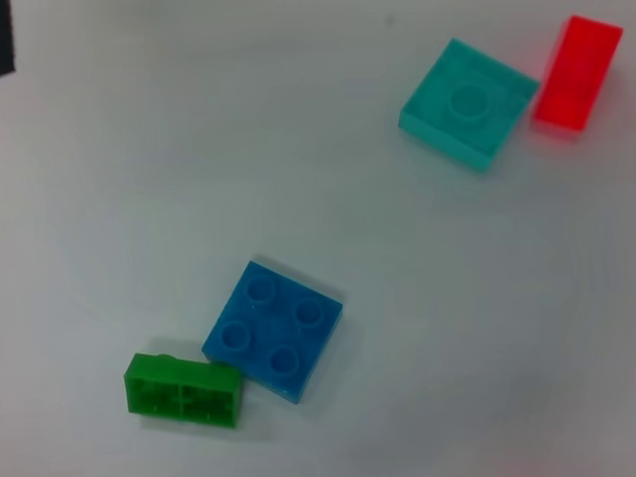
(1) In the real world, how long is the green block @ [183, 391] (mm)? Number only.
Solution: 32
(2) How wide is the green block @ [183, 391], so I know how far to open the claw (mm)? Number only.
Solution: 17
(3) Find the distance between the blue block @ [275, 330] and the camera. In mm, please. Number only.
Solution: 196
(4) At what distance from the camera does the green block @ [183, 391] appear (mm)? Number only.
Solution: 192
